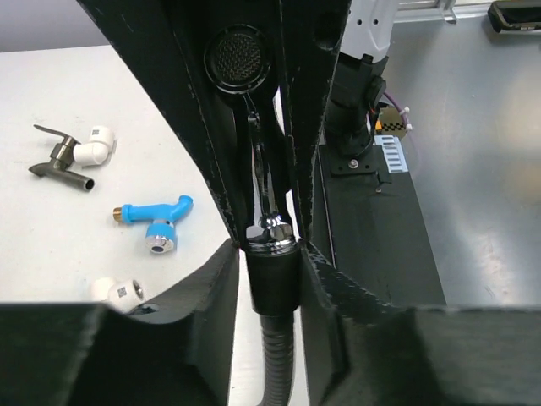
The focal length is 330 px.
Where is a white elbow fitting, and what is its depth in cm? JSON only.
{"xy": [93, 152], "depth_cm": 50.4}
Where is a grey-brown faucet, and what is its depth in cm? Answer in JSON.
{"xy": [55, 168], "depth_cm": 50.5}
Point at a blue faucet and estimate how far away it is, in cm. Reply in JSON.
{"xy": [161, 238], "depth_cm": 42.9}
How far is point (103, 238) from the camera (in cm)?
46.8
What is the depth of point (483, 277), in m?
0.421
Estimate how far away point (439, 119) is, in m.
0.544
